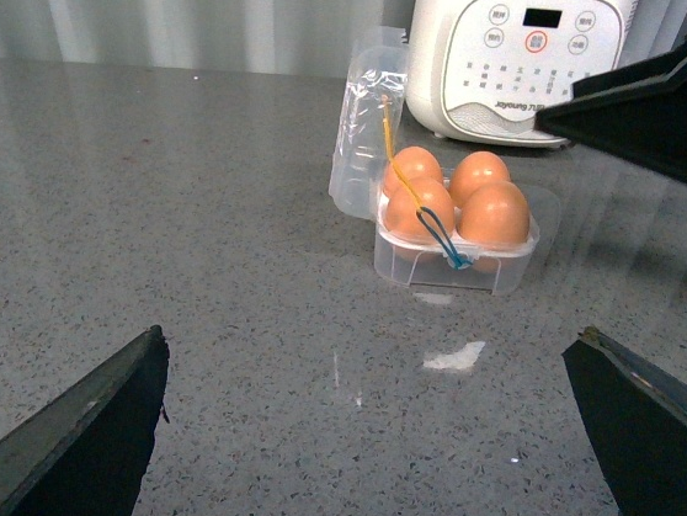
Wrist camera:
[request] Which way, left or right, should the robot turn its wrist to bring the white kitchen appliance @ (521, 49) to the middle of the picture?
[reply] right
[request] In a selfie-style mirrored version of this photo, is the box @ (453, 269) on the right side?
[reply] no
